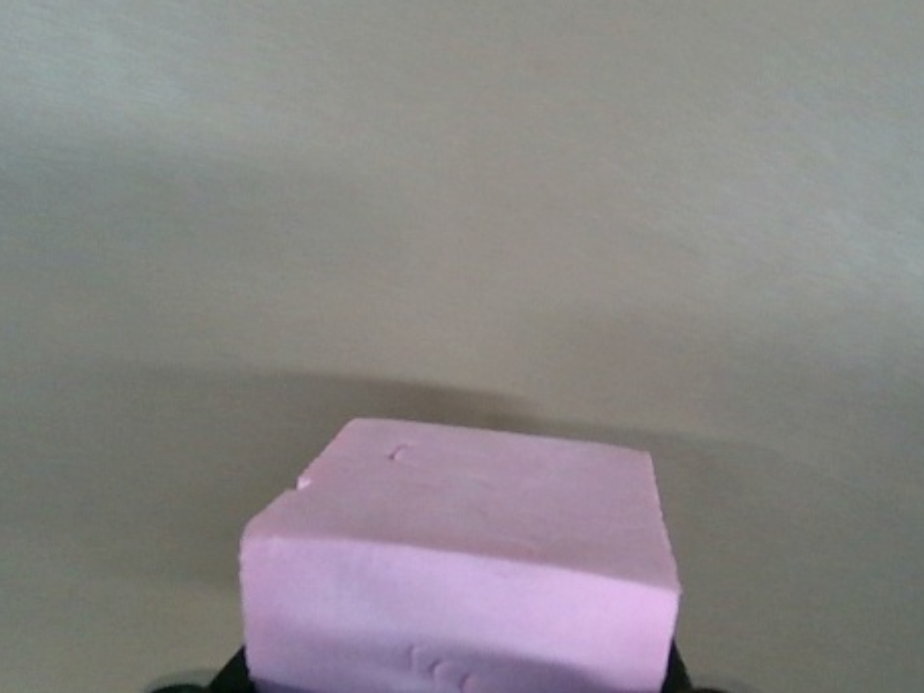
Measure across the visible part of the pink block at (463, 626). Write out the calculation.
Real span: about 6.3 cm
Edges: (246, 626), (673, 626)
Span in the image = 673 - 246 = 427 px
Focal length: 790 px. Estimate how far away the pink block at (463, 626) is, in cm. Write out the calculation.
Depth = focal length * real span / span in the image = 790 * 6.3 / 427 = 11.7 cm
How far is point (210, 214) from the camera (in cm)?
20.9
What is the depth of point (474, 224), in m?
0.210
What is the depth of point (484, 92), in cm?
20.4
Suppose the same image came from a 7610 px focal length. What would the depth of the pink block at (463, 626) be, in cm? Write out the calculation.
Depth = focal length * real span / span in the image = 7610 * 6.3 / 427 = 112.3 cm
